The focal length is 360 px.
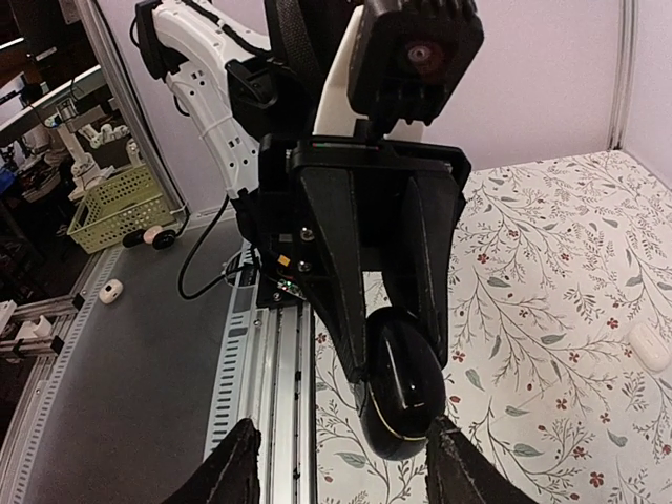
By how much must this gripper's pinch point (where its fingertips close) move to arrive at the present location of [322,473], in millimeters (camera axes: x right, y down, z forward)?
(-16, 174, 222)

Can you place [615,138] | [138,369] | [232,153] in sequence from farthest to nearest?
[615,138] > [138,369] > [232,153]

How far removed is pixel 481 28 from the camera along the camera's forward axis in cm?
8.6

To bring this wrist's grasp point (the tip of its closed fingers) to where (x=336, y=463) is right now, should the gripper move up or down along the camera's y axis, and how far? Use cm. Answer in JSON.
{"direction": "down", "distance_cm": 16.5}

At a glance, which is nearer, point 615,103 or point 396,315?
point 396,315

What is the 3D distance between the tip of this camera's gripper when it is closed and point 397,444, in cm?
1.9

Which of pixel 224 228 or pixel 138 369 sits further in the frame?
pixel 224 228

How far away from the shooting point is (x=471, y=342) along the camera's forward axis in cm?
39.1

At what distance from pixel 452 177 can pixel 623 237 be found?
1.624 feet

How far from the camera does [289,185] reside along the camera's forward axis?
0.475 ft

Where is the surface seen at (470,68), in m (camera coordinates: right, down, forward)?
(0.249, -0.337, 0.578)

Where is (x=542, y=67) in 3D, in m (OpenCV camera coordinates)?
(0.408, -0.362, 0.568)

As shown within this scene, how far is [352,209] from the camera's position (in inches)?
5.20

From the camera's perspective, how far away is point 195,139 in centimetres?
64.6

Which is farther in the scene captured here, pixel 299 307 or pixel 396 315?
pixel 299 307

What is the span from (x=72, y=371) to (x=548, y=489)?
2.288 feet

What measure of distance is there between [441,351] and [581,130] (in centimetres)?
80.7

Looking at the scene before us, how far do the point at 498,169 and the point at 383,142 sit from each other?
1.888 feet

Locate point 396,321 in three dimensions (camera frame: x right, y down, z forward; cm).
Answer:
(2.0, 2.4, 11.8)

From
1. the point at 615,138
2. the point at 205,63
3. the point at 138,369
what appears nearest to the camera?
the point at 205,63

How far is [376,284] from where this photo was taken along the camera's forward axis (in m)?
0.493

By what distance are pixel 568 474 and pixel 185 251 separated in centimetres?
69.5

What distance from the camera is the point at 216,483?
61 millimetres

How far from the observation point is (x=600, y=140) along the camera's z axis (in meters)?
0.667

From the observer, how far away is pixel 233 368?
17.17 inches

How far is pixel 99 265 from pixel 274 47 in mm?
733

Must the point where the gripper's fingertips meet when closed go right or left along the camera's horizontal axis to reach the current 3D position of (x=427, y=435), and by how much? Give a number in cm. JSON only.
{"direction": "right", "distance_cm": 2.6}
